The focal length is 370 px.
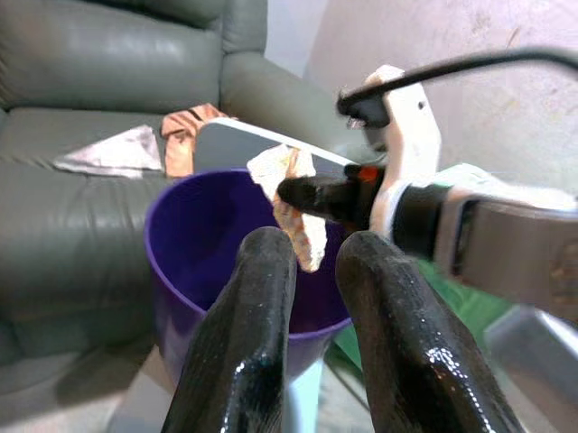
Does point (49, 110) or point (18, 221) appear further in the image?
point (49, 110)

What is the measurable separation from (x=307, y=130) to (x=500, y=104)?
0.53 m

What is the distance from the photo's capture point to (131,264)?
2.065 ft

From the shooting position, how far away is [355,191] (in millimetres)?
250

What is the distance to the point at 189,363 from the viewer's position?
0.199 feet

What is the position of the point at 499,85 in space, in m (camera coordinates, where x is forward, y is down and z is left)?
(0.961, -0.343, -0.545)

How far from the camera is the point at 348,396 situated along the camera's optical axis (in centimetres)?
96.6

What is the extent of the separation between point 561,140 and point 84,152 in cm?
106.7

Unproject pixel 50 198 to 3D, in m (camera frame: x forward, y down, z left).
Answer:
(0.605, -0.027, 0.404)

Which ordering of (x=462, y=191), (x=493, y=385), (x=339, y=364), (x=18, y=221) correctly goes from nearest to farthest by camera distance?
(x=493, y=385) < (x=462, y=191) < (x=18, y=221) < (x=339, y=364)

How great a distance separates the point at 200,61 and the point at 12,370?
0.87 metres

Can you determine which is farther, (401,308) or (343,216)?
(343,216)

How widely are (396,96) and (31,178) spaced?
66.9cm

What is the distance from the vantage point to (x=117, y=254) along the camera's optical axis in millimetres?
616

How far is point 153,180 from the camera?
0.75m

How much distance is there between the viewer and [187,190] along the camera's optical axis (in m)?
0.49

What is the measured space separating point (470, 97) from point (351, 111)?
0.98m

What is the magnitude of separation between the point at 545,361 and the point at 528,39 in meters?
0.97

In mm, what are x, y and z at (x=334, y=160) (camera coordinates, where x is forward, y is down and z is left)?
(550, -83, -62)

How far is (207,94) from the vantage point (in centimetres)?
104.9

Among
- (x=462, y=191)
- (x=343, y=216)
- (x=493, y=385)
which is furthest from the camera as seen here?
(x=343, y=216)

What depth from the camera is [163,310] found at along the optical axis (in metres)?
0.40
